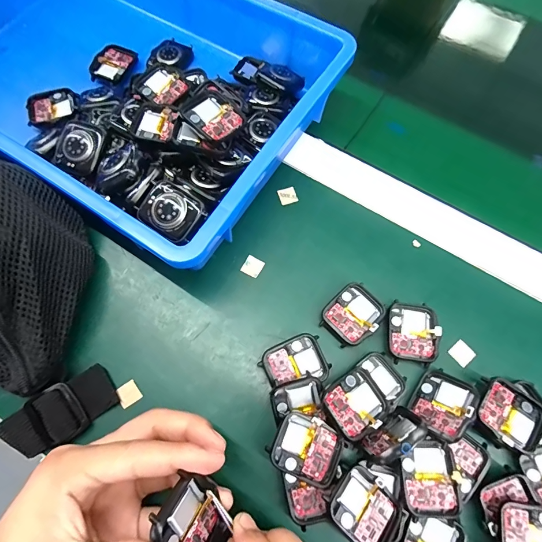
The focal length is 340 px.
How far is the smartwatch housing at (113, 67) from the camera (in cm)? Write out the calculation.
Edge pixels: (123, 47), (101, 80)
Real span: about 4.0 cm
Span in pixels = sqrt((123 - 101)^2 + (80 - 47)^2) = 40 px
Depth = focal length * real span / span in pixels = 340 * 4.0 / 40 = 34.0 cm
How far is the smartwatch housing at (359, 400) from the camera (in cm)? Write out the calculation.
Edge pixels: (338, 379), (375, 429)
Real span: about 4.3 cm
Span in pixels = sqrt((375 - 338)^2 + (429 - 379)^2) = 62 px
Depth = focal length * real span / span in pixels = 340 * 4.3 / 62 = 23.6 cm
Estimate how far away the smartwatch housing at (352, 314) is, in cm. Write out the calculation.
Edge pixels: (335, 334), (373, 296)
Real span: about 4.2 cm
Span in pixels = sqrt((373 - 335)^2 + (334 - 296)^2) = 54 px
Depth = focal length * real span / span in pixels = 340 * 4.2 / 54 = 26.4 cm
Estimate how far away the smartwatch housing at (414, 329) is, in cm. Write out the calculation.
Edge pixels: (415, 305), (415, 361)
Real span: about 4.3 cm
Span in pixels = 361 - 305 = 56 px
Depth = focal length * real span / span in pixels = 340 * 4.3 / 56 = 26.1 cm
